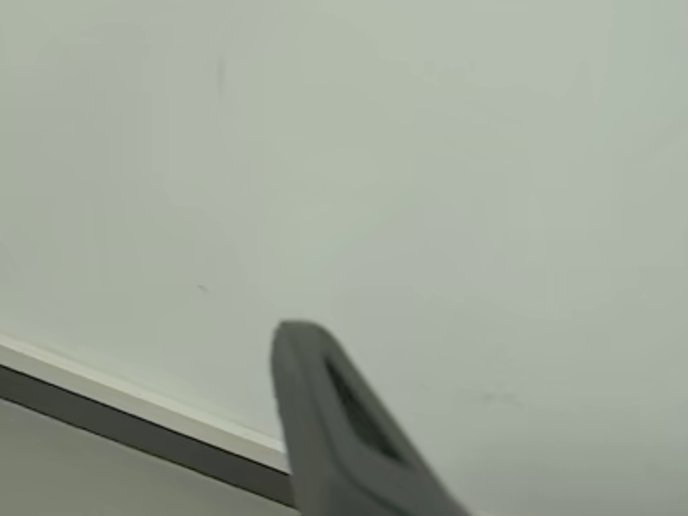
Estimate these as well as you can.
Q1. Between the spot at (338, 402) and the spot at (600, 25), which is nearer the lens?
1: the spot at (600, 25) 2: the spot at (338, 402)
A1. 2: the spot at (338, 402)

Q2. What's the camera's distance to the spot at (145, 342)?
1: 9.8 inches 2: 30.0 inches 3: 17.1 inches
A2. 2: 30.0 inches

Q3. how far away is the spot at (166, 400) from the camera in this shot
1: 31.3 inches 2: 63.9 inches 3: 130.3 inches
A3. 1: 31.3 inches

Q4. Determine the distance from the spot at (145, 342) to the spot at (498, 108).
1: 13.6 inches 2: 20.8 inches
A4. 1: 13.6 inches

